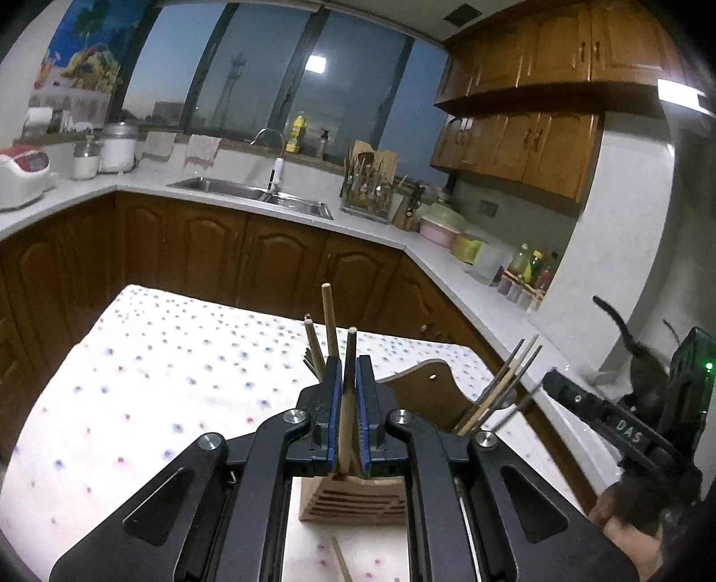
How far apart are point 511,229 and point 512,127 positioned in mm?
549

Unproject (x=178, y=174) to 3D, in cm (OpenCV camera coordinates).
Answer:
(-100.0, -72.2, 133.5)

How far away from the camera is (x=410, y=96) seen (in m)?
1.52

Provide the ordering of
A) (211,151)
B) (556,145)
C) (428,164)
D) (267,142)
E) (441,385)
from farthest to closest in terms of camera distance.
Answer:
1. (428,164)
2. (267,142)
3. (211,151)
4. (556,145)
5. (441,385)

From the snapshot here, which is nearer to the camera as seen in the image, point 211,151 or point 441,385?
point 441,385

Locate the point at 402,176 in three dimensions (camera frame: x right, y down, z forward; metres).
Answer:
(0.407, -0.820, 1.779)

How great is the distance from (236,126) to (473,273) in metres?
1.66

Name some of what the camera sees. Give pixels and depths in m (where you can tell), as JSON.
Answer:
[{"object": "dotted tablecloth", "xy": [156, 381], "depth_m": 0.286}, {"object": "wooden chopstick", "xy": [351, 344]}, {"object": "dish rack", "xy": [370, 187], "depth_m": 1.443}, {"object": "wooden utensil holder", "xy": [354, 497], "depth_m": 0.171}, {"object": "sink", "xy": [251, 192]}]

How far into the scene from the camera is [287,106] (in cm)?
147.3

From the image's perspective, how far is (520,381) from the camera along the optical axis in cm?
50.7

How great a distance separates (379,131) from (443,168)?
504mm

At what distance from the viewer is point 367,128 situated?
5.326 feet

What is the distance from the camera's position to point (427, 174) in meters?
1.79

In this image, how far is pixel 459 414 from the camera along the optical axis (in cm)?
22.1

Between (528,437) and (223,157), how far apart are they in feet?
6.04

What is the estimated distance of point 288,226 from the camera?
1140mm

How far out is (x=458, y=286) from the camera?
3.006 ft

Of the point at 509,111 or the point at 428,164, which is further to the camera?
the point at 428,164
